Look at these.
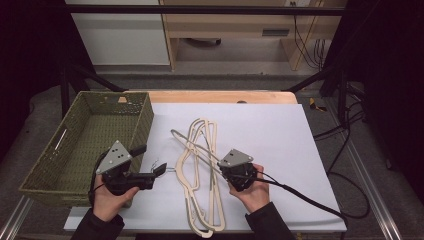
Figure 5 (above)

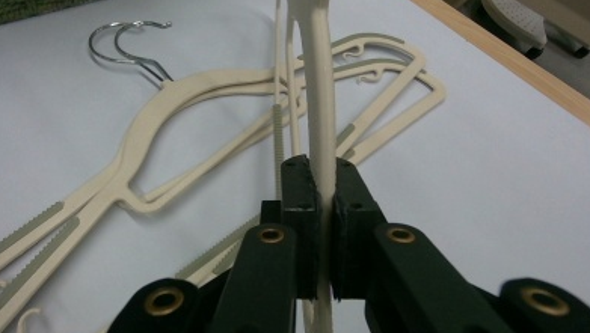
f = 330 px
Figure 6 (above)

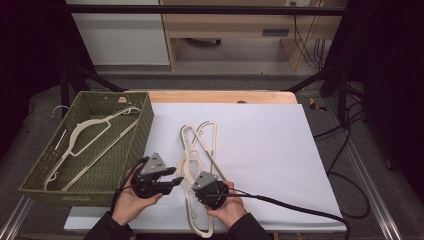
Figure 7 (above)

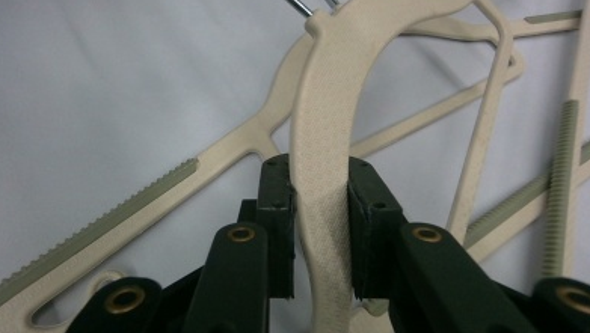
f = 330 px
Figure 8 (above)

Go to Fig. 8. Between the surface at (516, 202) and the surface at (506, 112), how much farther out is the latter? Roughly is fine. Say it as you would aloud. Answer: twenty-six millimetres
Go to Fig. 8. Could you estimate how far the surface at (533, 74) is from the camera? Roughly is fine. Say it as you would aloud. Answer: one hundred eighty-two millimetres
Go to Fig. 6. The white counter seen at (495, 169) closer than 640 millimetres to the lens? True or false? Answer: true
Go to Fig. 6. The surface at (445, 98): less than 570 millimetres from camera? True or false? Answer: true
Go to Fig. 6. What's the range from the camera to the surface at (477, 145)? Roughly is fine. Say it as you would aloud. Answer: two hundred eighty-four millimetres
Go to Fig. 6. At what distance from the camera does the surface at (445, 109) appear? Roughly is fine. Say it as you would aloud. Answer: three hundred millimetres
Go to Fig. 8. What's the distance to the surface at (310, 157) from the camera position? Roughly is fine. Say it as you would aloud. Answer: seventy-nine millimetres
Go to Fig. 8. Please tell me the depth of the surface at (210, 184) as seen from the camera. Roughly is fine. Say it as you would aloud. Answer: one hundred twenty-two millimetres
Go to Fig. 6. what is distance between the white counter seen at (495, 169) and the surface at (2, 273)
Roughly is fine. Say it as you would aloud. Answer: three hundred thirty-five millimetres
